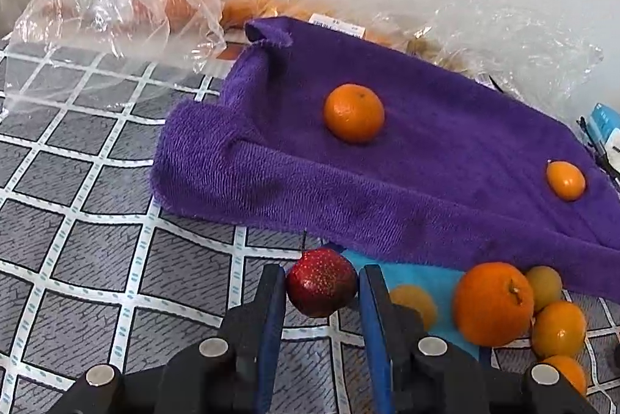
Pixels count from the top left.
Which direction, right or left, gets the purple towel at (x=450, y=187) over to the red strawberry at (x=321, y=280)?

left

Toward the red strawberry at (x=321, y=280) in the image: is the purple towel at (x=450, y=187) moved up or down?

down

to bring the purple towel at (x=450, y=187) to the red strawberry at (x=321, y=280), closer to camera or farther from camera?

closer

